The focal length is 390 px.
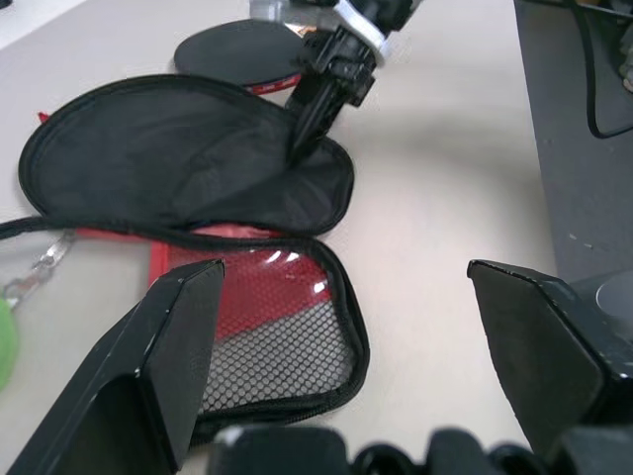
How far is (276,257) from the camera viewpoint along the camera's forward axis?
0.258 m

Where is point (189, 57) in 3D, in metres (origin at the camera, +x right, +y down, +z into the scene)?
(-0.140, -0.203, 0.431)

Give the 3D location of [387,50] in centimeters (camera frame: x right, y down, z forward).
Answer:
(5.1, -13.7, 28.1)

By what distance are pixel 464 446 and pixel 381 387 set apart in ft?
0.552

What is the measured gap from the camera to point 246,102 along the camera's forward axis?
0.356 metres

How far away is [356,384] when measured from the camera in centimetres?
20.9

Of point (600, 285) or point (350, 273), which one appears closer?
point (350, 273)

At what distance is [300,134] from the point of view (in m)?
0.302

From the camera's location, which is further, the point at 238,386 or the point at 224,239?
the point at 224,239

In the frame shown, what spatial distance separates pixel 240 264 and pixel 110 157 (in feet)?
0.501

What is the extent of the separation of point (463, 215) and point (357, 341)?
0.434 feet

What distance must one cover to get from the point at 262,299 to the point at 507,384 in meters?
0.173

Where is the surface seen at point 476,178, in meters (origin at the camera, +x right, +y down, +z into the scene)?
(0.129, -0.050, 0.315)

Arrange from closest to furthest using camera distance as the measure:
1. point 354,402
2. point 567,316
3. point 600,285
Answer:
point 567,316
point 354,402
point 600,285

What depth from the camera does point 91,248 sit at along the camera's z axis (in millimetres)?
267

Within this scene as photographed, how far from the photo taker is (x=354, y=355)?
0.220 m

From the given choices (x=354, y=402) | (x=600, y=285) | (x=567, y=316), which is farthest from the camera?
(x=600, y=285)

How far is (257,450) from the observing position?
47 millimetres

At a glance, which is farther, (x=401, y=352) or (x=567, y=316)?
(x=401, y=352)

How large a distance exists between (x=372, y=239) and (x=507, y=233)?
9.9cm

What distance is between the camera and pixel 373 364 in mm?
220

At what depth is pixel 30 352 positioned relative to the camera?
22.1 centimetres
